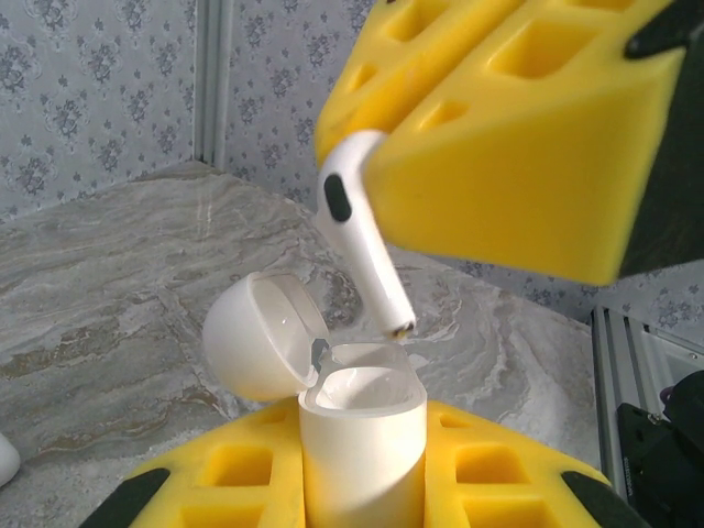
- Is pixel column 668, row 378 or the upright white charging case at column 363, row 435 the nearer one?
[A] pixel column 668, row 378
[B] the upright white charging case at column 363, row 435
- B
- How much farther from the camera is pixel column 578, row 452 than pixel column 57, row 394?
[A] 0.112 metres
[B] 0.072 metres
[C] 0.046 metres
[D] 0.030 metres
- B
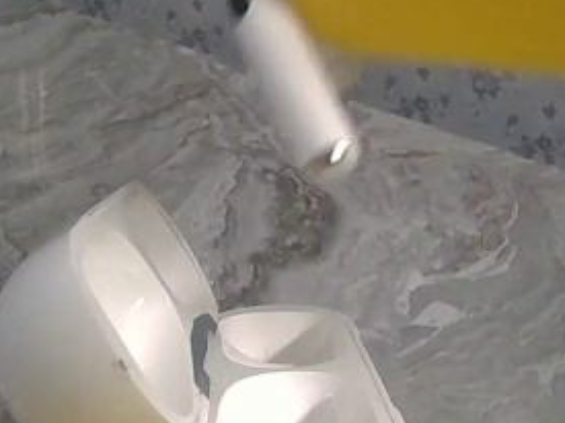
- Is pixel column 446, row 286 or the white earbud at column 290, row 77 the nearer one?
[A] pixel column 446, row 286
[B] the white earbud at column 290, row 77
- B
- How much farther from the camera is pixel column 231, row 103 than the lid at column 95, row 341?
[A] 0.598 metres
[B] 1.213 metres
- A
